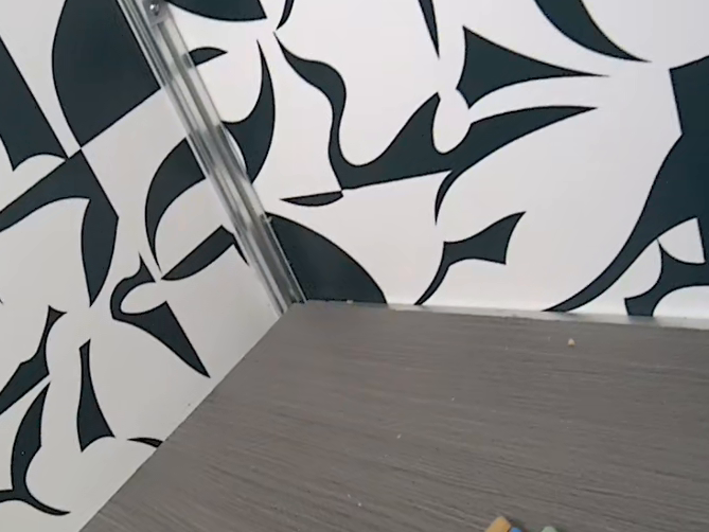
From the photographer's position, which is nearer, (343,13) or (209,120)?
(343,13)

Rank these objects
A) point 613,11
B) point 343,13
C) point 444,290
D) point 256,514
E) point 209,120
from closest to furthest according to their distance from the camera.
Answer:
1. point 613,11
2. point 256,514
3. point 343,13
4. point 444,290
5. point 209,120

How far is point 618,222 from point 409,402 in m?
0.216

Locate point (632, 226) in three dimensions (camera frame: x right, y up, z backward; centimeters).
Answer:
(21.1, 2.6, -63.3)

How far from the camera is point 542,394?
1.959 feet

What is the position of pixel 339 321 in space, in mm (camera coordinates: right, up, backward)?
(-24, -61, -815)

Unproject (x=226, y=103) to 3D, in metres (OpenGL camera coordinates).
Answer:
(-0.156, 0.176, -0.834)

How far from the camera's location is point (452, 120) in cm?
67.5

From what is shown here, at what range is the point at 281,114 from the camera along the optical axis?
2.608ft

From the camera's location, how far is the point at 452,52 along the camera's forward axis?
0.639 meters

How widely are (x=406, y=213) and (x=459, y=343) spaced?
0.475 ft

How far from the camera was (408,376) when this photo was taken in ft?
2.229

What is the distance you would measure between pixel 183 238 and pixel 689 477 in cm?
57.1

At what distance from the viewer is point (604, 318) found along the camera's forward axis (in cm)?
67.1

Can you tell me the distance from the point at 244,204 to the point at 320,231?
10.8 centimetres

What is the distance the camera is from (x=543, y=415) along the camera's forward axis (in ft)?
1.885

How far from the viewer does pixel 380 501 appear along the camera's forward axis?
559mm

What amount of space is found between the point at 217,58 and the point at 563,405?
1.627 feet

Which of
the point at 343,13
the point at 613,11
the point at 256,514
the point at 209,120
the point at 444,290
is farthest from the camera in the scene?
the point at 209,120

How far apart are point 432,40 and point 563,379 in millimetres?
282

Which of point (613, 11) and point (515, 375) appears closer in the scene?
point (613, 11)

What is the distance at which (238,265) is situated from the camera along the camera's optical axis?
0.908 m
